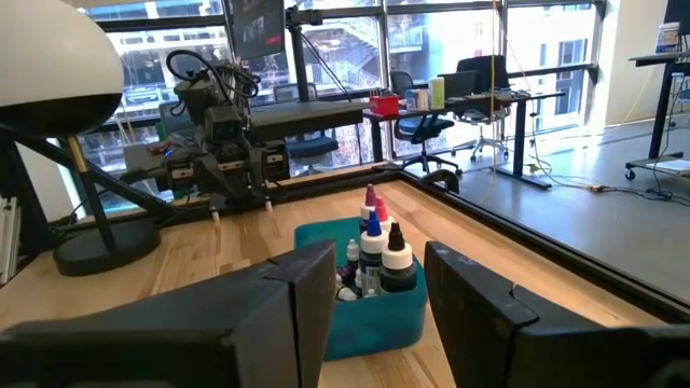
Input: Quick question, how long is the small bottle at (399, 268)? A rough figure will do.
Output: 61 mm
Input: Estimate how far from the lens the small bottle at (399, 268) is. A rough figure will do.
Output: 309 mm
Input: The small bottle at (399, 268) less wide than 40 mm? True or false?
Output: true
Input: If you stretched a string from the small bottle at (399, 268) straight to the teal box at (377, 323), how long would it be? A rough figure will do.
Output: 53 mm
